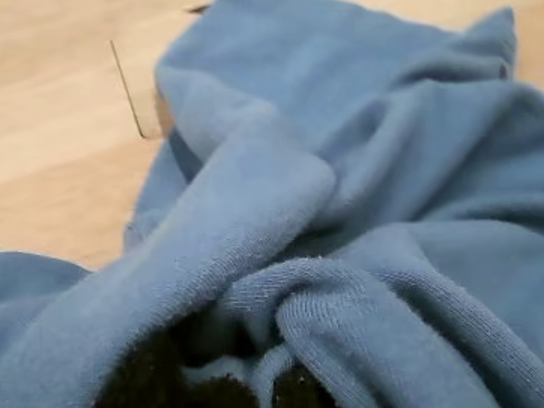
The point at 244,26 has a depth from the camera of 286 millimetres.
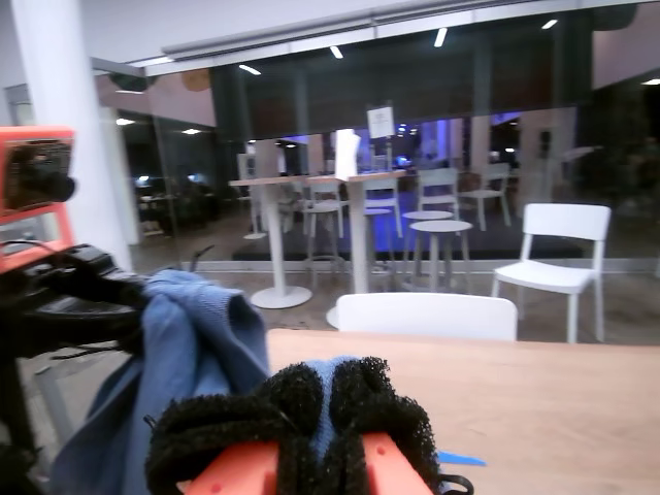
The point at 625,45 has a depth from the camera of 2649 millimetres.
